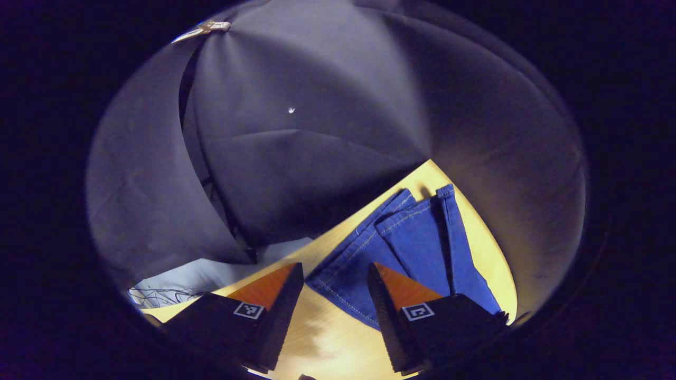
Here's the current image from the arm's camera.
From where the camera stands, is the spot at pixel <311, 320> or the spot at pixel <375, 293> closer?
The spot at pixel <375, 293>.
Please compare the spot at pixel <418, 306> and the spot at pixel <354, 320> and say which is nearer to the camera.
The spot at pixel <418, 306>.
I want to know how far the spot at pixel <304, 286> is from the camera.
About 154 millimetres.
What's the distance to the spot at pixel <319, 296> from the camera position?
About 152 millimetres.
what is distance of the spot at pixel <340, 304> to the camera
About 141 millimetres.
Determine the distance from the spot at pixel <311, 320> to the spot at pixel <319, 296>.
About 44 millimetres.
